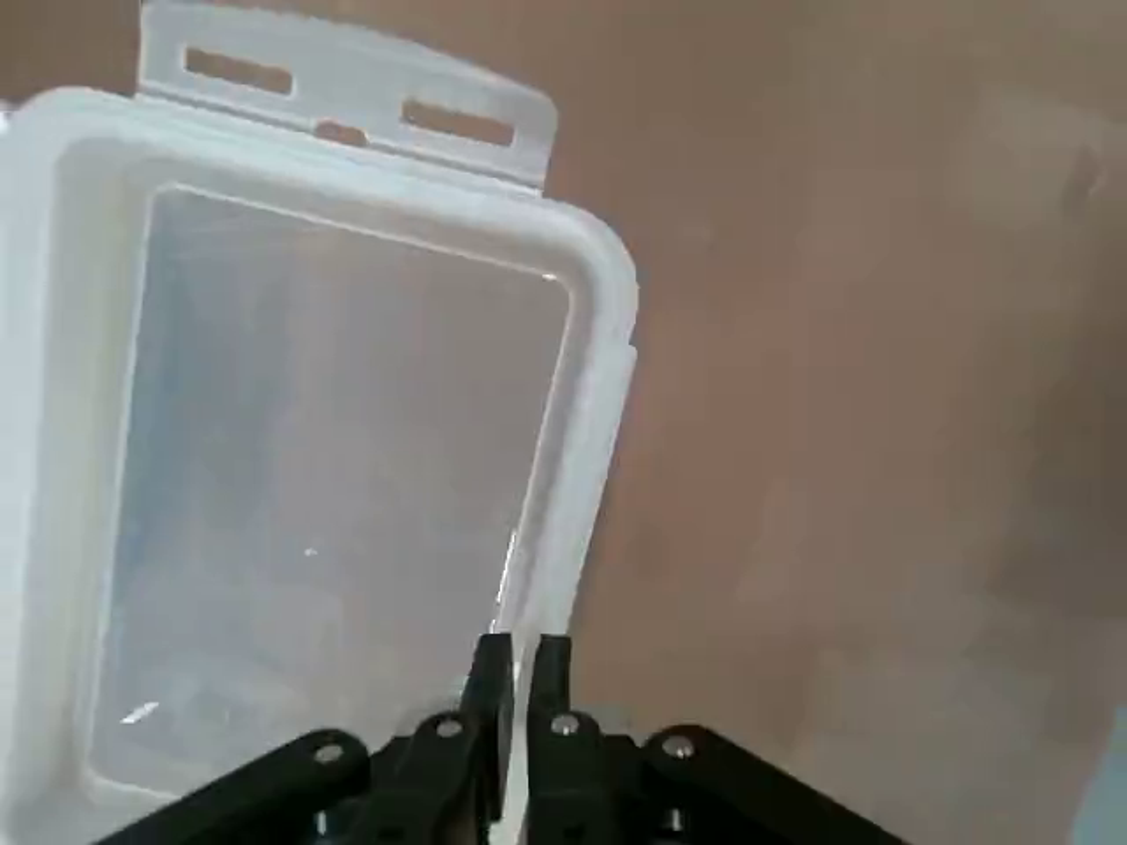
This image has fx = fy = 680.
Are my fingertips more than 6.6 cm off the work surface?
Yes

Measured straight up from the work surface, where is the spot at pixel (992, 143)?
0.0 cm

